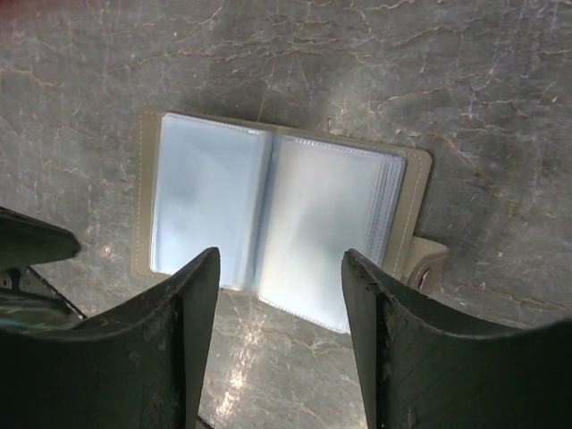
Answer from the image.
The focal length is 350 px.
depth of the spot at 164,388
A: 8.0 cm
B: 14.6 cm
A
Estimate how far from the lens the spot at 297,387 is.
A: 22.2 cm
B: 35.1 cm
C: 87.9 cm
D: 55.5 cm
A
the spot at 206,281 or the spot at 137,24 nearer to camera
A: the spot at 206,281
B: the spot at 137,24
A
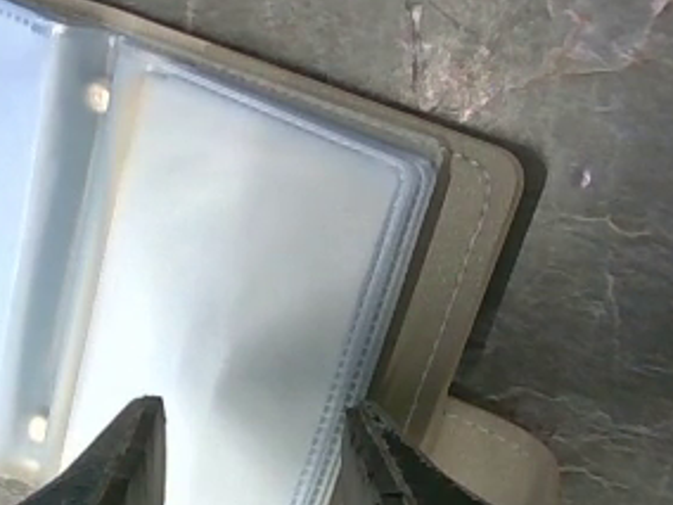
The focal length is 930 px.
depth of the spot at 655,427
A: 5.3 cm
B: 14.1 cm
C: 22.8 cm
D: 8.7 cm
B
Estimate how far from the lens the spot at 8,330 is.
A: 27.3 cm
B: 62.5 cm
C: 41.3 cm
D: 18.0 cm
D
the spot at 321,72 or the spot at 126,435 nearer to camera
A: the spot at 321,72
B: the spot at 126,435
B
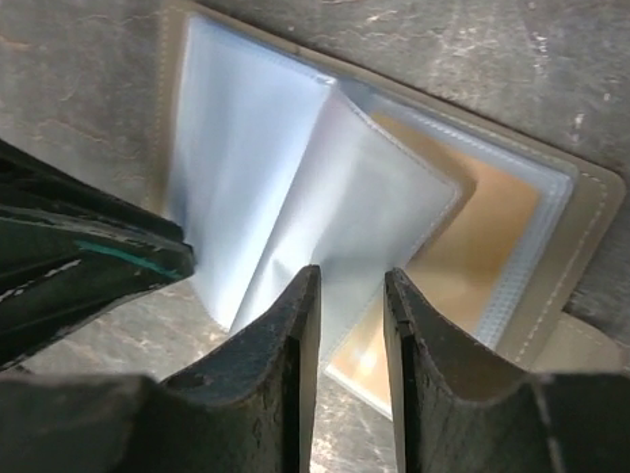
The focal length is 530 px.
depth of the spot at 381,409
A: 6.8 cm
B: 13.5 cm
C: 18.9 cm
D: 9.6 cm
C
Estimate how far from the lens the spot at 362,362 is.
A: 30.7 cm
B: 11.5 cm
C: 18.8 cm
D: 7.0 cm
C
the spot at 522,119 or the spot at 275,118 nearer to camera
A: the spot at 522,119
B: the spot at 275,118
A
